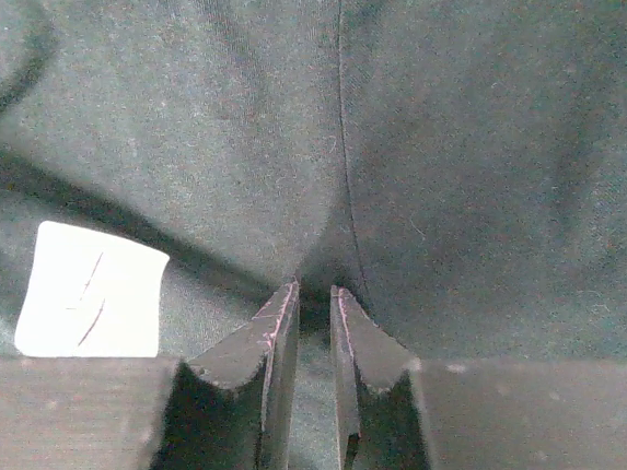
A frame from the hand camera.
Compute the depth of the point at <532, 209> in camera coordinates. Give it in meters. 0.123m
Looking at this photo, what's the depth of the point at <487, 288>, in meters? 0.134m
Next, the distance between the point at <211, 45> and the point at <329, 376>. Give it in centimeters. 12.4cm
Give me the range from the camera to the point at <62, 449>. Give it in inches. 1.2in
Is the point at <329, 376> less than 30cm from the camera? yes
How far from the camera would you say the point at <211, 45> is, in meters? 0.139m
